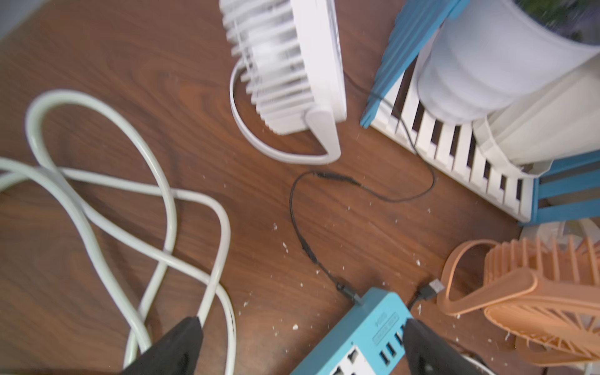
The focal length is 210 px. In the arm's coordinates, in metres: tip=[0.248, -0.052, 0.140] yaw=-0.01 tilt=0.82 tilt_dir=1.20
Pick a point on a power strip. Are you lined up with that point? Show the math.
Power strip: pixel (357, 340)
Where the gripper would land if lowered straight down: (255, 286)
Error right in the image: about 0.088 m
Error up in the image: about -0.044 m
Image right, in the arm's axes = (cos(yaw), sin(yaw)) = (cos(-0.01), sin(-0.01)) = (1.000, -0.010)
Image up, in the arm's axes = (-sin(yaw), cos(yaw)) = (0.010, 1.000)
Move = error right * image right + error up * image up = 0.088 * (1.000, -0.010) + (-0.044) * (0.010, 1.000) = (0.088, -0.045) m
New position = tip + move = (0.248, -0.052) + (0.088, -0.045) = (0.336, -0.097) m
Distance to move = sqrt(0.088^2 + (-0.045)^2) = 0.099 m
Lined up (within 0.02 m)? 0.099 >= 0.02, so no
